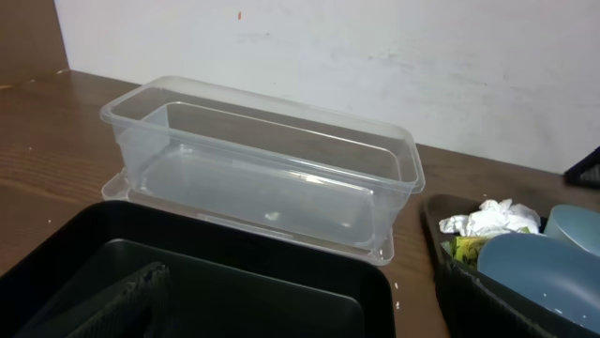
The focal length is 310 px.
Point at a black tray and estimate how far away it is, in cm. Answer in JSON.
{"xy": [259, 286], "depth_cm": 27.6}
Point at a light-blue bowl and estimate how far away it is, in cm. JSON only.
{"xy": [536, 264], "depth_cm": 32.1}
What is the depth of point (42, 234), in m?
0.284
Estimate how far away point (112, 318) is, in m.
0.069
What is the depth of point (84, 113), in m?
0.493
